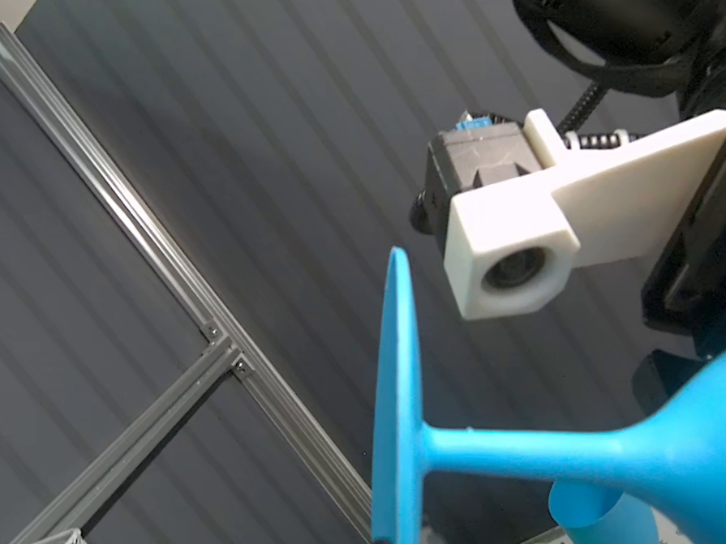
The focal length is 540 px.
Please determine whether point (398,322) is closer to the camera than point (68,511).
Yes.

what is distance of point (474,395) to the camera
Use a full sentence.
The distance from the camera to point (474,395) is 75.5 centimetres.

Find out if point (666,140) is farther than 7 centimetres from the camera
Yes.

